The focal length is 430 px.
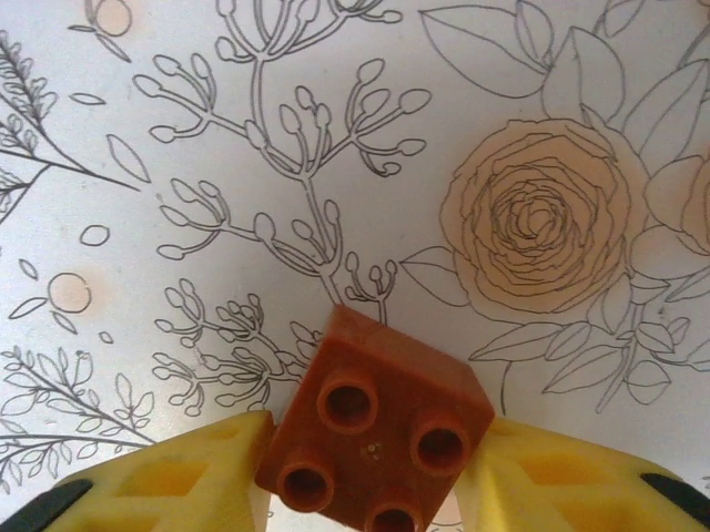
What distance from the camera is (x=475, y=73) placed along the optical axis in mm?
80

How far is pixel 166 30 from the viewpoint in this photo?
0.261ft

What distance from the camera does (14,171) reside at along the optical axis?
8.5 cm

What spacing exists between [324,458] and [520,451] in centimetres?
3.3

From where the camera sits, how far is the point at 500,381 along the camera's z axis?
0.09 meters

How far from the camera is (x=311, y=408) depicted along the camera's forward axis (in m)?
0.07

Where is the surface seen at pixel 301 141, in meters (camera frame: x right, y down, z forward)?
(-0.011, -0.024, 0.083)

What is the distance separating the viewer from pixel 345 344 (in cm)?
7.1

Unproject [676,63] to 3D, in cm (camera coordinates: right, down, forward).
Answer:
(5.8, -3.7, 7.8)

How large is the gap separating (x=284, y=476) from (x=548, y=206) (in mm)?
69

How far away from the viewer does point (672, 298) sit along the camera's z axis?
0.09 metres

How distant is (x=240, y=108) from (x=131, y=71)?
0.071ft

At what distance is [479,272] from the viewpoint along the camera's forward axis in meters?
0.09

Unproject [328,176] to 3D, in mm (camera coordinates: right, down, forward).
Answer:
(-6, -17, 84)

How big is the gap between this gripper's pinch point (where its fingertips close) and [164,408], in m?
0.04

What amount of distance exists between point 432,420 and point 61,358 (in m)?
0.08

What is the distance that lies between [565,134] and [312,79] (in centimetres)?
4.9

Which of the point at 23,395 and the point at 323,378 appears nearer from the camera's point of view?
the point at 323,378

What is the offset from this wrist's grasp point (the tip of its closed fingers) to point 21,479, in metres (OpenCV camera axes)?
(-0.078, 0.013, 0.004)

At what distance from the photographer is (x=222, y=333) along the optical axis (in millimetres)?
90

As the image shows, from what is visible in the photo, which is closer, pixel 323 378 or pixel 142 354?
pixel 323 378

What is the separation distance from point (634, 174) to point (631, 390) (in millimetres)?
45

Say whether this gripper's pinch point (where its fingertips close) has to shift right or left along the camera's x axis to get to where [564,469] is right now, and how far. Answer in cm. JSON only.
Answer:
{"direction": "right", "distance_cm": 3.3}
